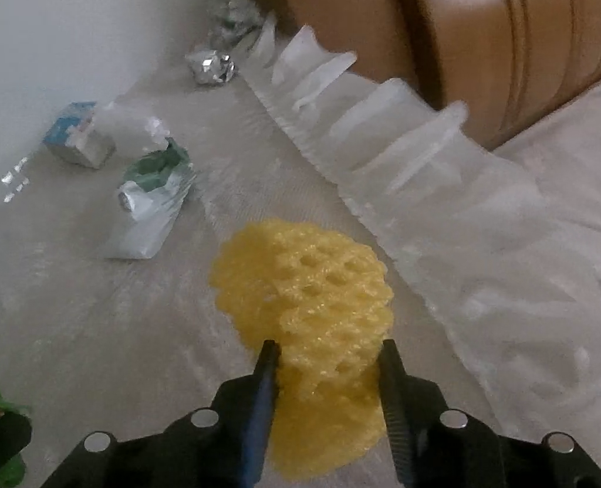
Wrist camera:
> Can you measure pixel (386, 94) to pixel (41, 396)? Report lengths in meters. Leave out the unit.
0.365
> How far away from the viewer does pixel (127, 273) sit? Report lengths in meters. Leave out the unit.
0.250
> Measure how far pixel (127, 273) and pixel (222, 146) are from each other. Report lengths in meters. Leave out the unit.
0.126
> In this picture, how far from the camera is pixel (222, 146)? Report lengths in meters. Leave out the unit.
0.287
